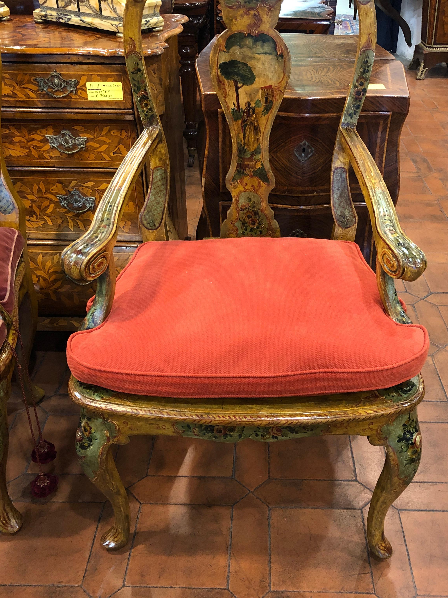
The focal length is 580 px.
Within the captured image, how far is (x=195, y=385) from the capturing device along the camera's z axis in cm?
109

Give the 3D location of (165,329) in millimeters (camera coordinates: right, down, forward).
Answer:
(-114, 60, 1140)

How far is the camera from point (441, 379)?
1.91 metres

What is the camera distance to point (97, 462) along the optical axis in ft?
4.08

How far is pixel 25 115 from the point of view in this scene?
1689 millimetres

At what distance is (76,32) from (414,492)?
163 cm

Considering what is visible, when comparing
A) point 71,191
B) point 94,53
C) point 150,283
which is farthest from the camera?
point 71,191

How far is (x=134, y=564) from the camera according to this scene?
1417mm

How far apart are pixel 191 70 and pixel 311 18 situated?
0.66 m

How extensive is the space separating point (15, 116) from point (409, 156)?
249 centimetres

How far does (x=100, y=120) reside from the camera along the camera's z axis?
66.3 inches

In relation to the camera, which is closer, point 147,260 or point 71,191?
point 147,260

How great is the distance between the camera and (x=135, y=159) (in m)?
1.37

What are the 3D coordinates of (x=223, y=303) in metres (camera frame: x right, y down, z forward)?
(0.00, 0.01, 1.20)

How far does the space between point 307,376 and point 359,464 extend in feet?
2.30

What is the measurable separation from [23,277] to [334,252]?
90 cm

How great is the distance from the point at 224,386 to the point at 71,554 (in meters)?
0.70

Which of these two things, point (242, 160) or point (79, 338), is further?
point (242, 160)

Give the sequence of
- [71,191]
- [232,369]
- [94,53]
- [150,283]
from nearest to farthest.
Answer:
[232,369], [150,283], [94,53], [71,191]

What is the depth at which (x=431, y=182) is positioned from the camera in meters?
3.14

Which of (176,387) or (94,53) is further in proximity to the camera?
(94,53)

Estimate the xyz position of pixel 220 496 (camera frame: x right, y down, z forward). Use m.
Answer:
(-0.01, 0.54, 1.57)

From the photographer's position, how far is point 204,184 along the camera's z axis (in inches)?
70.2
